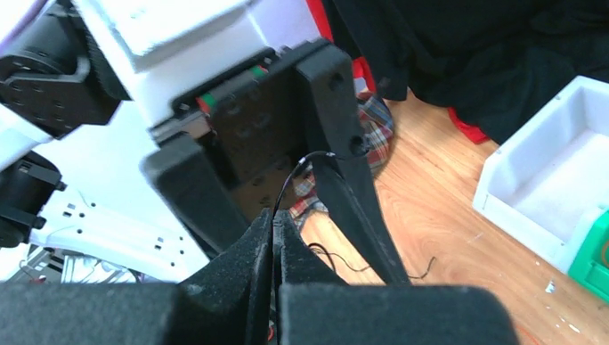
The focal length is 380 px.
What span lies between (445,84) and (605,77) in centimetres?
19.6

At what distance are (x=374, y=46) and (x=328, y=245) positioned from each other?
0.296m

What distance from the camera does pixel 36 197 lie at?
15.55 inches

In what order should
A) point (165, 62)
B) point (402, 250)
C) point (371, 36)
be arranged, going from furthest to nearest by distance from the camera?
1. point (402, 250)
2. point (371, 36)
3. point (165, 62)

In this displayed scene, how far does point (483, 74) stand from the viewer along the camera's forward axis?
1.888 feet

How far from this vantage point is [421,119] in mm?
635

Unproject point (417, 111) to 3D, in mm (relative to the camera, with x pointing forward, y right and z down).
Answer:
(649, 190, -102)

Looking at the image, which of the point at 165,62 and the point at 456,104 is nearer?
the point at 165,62

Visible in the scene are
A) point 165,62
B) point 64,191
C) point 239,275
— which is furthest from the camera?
point 64,191

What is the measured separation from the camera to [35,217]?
385mm

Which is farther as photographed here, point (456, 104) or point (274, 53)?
point (456, 104)

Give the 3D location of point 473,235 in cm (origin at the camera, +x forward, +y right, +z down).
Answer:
(47.8, 20.8, 7.8)

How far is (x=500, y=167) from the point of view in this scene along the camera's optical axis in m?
0.437

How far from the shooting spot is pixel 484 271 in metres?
0.446

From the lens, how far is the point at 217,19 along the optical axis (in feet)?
0.400

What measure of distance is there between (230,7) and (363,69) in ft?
1.551

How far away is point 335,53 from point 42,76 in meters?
0.164

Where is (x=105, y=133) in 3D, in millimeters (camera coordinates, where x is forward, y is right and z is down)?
(664, -353, -70)

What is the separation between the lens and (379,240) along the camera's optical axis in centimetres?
17.9

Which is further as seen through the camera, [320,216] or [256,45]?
[320,216]

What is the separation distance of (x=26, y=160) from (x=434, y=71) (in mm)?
529

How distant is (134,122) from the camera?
2.210ft

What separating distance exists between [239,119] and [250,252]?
70 millimetres
